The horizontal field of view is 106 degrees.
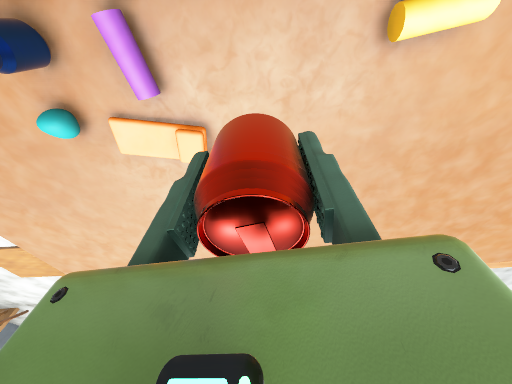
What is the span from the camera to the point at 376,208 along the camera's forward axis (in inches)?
21.09

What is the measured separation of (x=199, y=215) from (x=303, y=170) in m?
0.054

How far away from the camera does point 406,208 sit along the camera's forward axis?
533 mm

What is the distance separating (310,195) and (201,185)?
0.050 meters

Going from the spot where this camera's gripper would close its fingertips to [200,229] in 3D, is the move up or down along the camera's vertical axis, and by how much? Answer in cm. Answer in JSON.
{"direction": "down", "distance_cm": 4.8}

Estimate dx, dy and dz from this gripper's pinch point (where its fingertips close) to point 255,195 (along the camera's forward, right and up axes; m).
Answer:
(-0.071, 0.001, -0.032)

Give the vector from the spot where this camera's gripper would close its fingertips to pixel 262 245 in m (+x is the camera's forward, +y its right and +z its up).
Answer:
(-0.047, 0.004, -0.057)

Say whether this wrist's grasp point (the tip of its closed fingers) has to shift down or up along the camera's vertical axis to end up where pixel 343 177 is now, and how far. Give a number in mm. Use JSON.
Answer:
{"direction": "down", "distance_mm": 24}

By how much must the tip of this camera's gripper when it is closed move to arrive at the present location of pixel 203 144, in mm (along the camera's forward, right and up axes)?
(248, -105, 65)

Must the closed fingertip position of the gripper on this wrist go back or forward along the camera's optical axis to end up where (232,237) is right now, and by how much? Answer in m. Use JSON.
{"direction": "back", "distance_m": 0.049}

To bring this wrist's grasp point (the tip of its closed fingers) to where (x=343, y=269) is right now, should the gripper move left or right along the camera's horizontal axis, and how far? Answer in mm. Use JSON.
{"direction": "right", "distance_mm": 20}

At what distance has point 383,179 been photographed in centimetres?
47.2

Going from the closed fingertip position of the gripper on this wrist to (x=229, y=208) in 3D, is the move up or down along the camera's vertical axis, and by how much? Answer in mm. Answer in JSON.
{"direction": "down", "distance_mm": 37}

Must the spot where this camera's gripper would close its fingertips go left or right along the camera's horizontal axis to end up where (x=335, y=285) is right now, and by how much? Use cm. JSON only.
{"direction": "right", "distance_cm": 1.7}

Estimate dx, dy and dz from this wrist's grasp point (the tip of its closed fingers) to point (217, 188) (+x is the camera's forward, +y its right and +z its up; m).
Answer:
(-0.064, -0.015, -0.029)

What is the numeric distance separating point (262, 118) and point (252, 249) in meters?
0.077

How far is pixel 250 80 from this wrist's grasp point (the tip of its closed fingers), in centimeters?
25.7

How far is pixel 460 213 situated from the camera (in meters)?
0.542

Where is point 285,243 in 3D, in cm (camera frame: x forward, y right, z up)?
(9.6, 1.5, -2.6)

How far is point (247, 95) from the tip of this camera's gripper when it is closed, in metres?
0.258
